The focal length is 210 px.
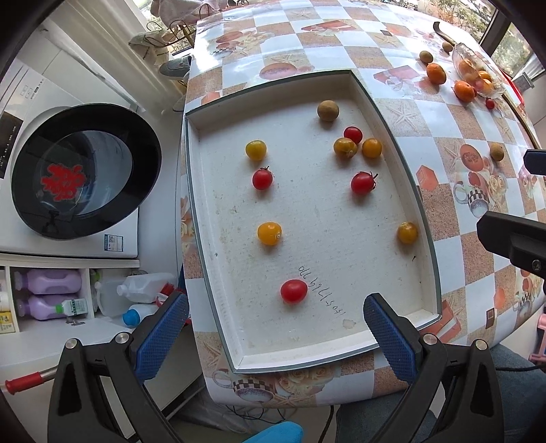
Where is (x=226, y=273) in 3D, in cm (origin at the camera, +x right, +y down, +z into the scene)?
(-5.0, 4.2, 21.0)

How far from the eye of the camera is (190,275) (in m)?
0.221

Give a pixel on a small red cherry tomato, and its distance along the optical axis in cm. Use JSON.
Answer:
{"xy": [293, 290], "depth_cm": 18.0}

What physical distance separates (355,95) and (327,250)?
7.53 inches

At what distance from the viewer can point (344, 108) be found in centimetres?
21.2

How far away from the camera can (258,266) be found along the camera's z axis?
0.673ft

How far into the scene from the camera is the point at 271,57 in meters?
0.240

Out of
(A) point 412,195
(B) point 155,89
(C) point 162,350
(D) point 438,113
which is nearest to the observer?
(C) point 162,350

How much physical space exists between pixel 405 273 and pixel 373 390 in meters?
0.138

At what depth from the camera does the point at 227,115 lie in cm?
22.7

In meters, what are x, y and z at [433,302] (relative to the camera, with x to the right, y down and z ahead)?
(0.155, 0.068, 0.155)

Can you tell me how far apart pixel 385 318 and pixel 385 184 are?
0.525ft

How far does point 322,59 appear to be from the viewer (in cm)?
22.6

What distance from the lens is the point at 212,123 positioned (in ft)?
0.766

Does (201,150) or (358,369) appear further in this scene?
(201,150)

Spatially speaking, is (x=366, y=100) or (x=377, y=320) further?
(x=366, y=100)

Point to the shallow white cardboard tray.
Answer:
[362,83]

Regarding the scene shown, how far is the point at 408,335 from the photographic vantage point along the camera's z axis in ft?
0.211

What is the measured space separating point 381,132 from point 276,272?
0.184 meters
